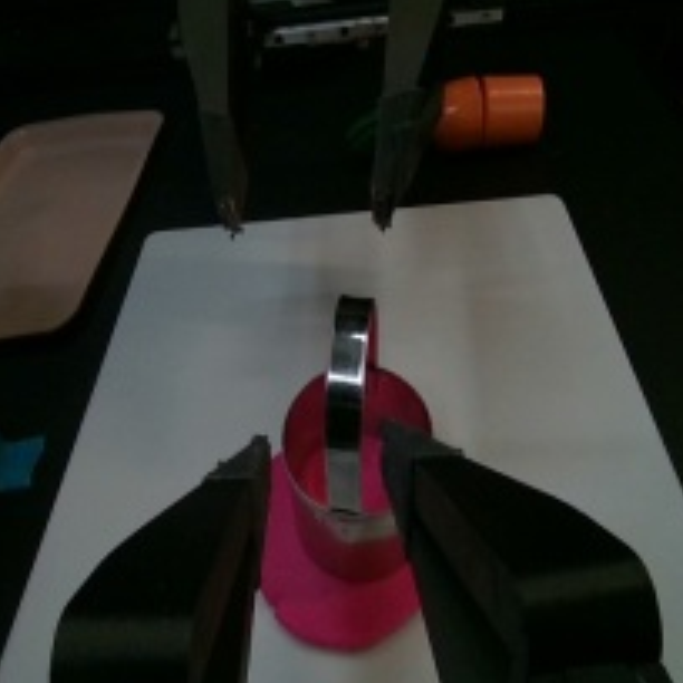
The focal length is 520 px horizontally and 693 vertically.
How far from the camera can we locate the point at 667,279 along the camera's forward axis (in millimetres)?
271

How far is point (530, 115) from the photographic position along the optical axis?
1.096ft

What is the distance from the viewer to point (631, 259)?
0.283m

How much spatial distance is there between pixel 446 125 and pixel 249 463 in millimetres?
264

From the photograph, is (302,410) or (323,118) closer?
(302,410)

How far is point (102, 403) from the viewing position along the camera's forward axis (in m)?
0.256

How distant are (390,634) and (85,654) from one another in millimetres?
128

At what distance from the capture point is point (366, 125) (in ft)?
1.152

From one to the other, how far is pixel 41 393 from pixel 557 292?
27.0cm

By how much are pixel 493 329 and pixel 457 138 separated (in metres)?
0.121

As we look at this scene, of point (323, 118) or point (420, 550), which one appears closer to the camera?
point (420, 550)

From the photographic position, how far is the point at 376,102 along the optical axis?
41.4cm

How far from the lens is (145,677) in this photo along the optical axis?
0.067 metres

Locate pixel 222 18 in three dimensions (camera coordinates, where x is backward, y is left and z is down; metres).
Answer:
(-0.190, 0.043, -0.088)

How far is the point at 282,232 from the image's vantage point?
12.79 inches

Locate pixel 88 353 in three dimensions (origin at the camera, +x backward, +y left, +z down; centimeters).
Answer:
(-27.9, 13.9, 0.5)

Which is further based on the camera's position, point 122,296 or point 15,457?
point 122,296
